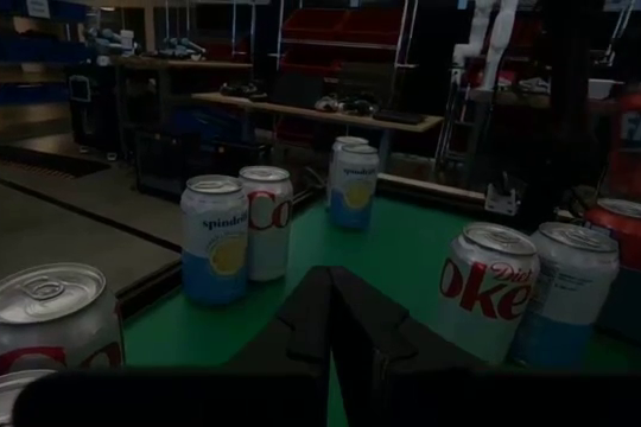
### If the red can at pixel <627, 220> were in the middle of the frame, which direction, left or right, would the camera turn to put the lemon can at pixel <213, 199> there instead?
left

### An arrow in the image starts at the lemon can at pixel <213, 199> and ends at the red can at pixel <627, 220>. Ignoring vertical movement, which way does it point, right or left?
right

